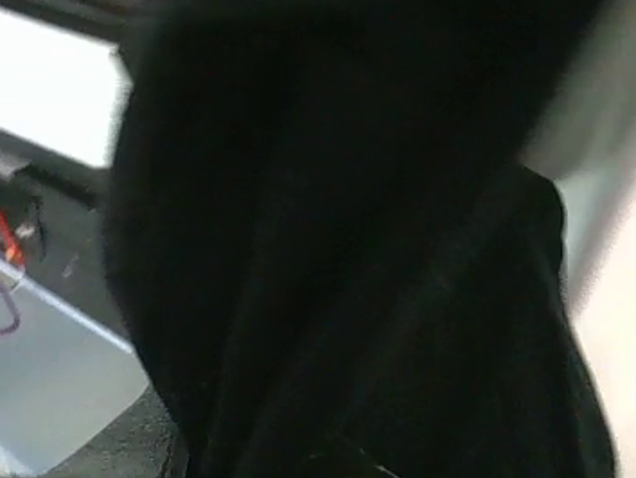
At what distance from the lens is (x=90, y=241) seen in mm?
587

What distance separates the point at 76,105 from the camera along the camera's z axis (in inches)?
20.78

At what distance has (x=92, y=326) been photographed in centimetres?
63.9

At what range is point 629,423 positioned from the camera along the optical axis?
356mm

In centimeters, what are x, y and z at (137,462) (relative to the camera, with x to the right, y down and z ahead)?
(-2.1, 2.6, 7.9)

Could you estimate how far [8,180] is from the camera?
24.55 inches

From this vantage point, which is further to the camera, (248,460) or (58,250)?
(58,250)

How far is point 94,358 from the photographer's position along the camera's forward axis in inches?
26.00

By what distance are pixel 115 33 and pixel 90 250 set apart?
0.331m

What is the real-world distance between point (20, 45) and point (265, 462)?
0.546 meters

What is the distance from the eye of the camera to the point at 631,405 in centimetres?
35.5

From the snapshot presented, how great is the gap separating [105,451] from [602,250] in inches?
11.81

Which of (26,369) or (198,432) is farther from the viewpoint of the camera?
(26,369)

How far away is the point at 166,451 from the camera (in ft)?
0.271

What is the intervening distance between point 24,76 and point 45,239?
0.506 feet

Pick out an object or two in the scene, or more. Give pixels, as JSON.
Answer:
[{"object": "cloth", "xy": [367, 193]}]

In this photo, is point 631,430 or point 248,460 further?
point 631,430

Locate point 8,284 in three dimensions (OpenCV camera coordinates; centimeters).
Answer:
(-33.1, 4.8, 71.8)
